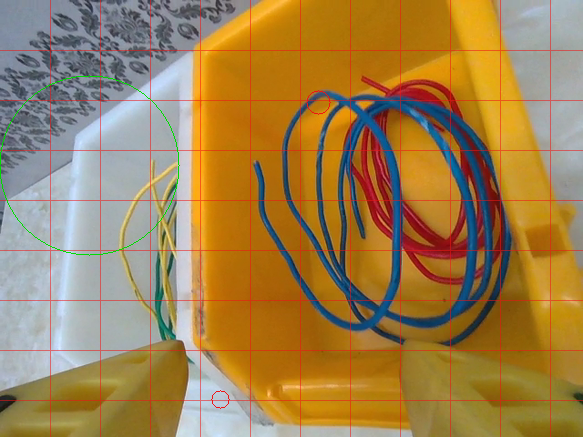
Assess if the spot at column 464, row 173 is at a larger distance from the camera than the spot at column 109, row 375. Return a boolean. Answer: true
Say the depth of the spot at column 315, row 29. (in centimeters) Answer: The spot at column 315, row 29 appears at a camera distance of 16.0 centimetres.
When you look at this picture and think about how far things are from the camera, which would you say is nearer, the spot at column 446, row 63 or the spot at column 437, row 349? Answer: When the spot at column 446, row 63 and the spot at column 437, row 349 are compared by distance to the camera, the closer is the spot at column 437, row 349.
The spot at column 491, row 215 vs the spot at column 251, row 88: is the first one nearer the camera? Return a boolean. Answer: true
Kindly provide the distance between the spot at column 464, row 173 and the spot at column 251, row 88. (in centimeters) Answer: As the crow flies, the spot at column 464, row 173 to the spot at column 251, row 88 is 11.1 centimetres.
